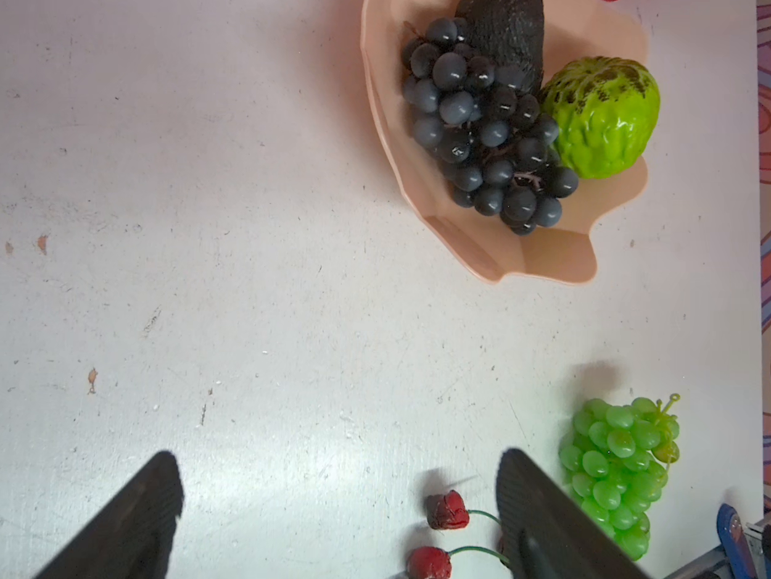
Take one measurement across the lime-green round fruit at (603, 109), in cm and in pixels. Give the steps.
Real size ≈ 7.5 cm
Edges: (586, 57), (624, 169)
Apparent size = √((624 − 586)² + (169 − 57)²) = 118 px
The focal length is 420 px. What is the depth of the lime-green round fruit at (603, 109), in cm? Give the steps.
Depth = focal length × real size / apparent size = 420 × 7.5 / 118 = 26.7 cm
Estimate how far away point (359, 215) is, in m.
0.27
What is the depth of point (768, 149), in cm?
60.6
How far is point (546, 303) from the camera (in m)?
0.35
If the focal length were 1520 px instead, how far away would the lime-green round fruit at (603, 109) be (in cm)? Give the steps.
Depth = focal length × real size / apparent size = 1520 × 7.5 / 118 = 96.6 cm
